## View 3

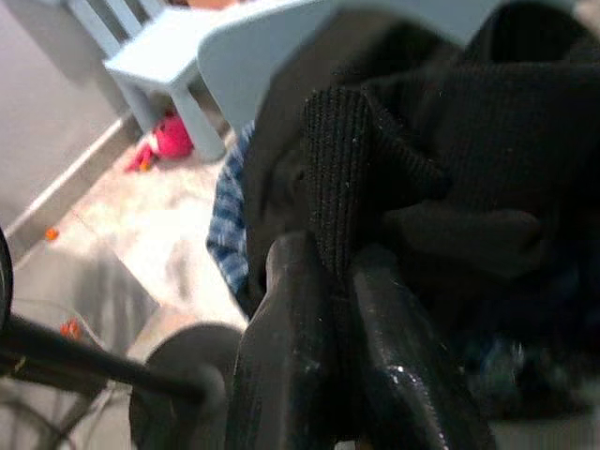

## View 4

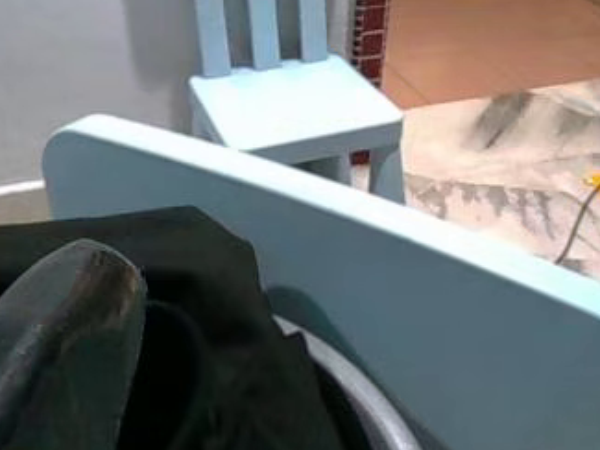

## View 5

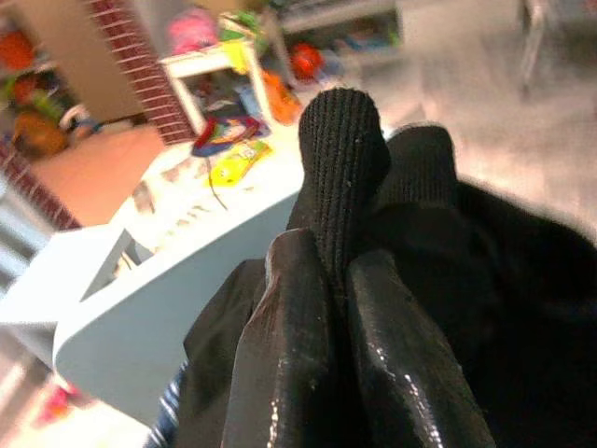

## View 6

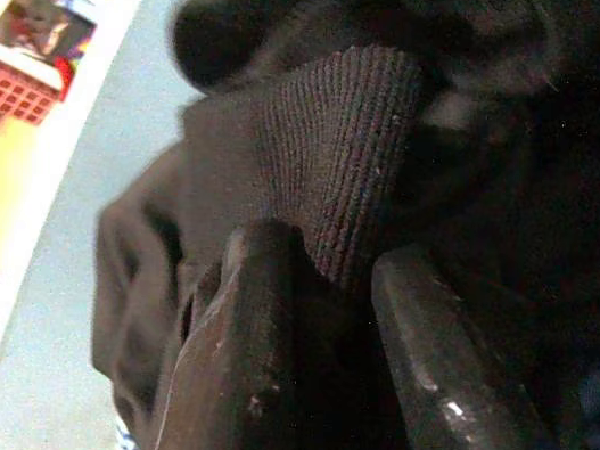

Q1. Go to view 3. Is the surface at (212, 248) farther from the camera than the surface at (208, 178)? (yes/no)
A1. no

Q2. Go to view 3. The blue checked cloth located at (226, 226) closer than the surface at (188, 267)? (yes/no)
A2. yes

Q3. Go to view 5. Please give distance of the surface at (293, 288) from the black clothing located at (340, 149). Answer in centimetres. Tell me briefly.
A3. Around 3.4 centimetres.

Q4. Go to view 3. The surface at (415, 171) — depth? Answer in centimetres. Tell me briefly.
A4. About 10.0 centimetres from the camera.

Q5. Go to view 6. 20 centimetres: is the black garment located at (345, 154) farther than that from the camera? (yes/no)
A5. no

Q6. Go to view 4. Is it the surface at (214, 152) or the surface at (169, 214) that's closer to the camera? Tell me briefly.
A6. The surface at (169, 214) is closer.

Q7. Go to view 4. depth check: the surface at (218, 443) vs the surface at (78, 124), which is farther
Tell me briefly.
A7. The surface at (78, 124) is deeper.

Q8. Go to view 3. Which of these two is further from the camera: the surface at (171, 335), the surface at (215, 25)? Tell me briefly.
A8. The surface at (171, 335) is the farther one.

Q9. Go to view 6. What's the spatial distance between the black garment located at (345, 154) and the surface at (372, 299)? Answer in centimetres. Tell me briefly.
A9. About 2.9 centimetres apart.

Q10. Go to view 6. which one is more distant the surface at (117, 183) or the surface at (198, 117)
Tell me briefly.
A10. The surface at (117, 183) is further away.

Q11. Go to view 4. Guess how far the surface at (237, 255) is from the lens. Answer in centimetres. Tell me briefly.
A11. Its depth is about 33.6 centimetres.

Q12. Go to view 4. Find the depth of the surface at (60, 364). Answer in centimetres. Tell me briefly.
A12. Roughly 7.3 centimetres from the viewpoint.

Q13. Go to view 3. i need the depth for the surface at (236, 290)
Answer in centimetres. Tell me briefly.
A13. It's about 22.7 centimetres away.

